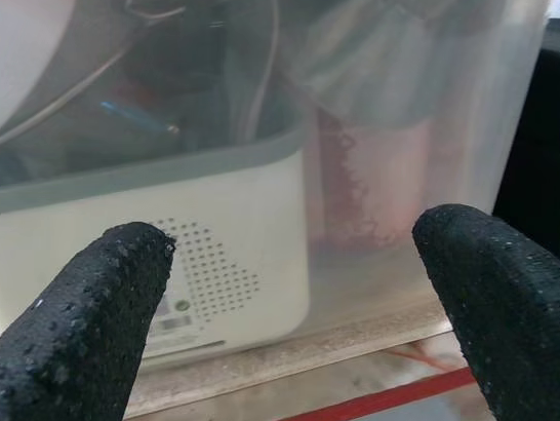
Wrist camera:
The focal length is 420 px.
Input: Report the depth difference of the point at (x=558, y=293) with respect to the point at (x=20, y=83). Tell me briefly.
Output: Just about -2.9 in.
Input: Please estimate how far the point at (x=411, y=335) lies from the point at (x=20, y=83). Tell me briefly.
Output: Approximately 8.9 in.
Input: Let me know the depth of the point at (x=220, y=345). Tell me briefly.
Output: Roughly 8.7 in.
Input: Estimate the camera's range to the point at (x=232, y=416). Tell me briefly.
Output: 8.5 in or so.
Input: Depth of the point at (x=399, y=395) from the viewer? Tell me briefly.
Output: It's about 8.7 in away.
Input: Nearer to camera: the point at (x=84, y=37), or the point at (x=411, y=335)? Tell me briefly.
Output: The point at (x=84, y=37) is closer.
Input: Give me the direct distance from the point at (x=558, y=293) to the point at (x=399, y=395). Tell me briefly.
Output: Best guess: 7.1 in.
